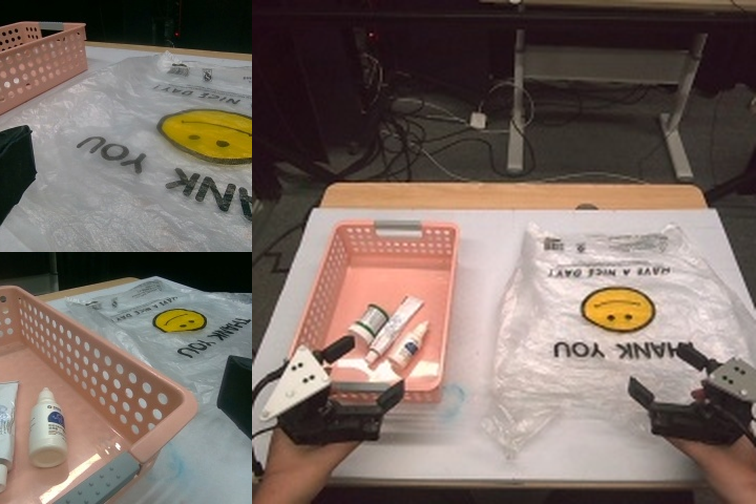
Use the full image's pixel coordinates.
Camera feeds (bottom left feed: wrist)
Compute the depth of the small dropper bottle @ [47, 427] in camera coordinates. Roughly 18.7 cm
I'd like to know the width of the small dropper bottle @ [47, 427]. Roughly 2.8 cm
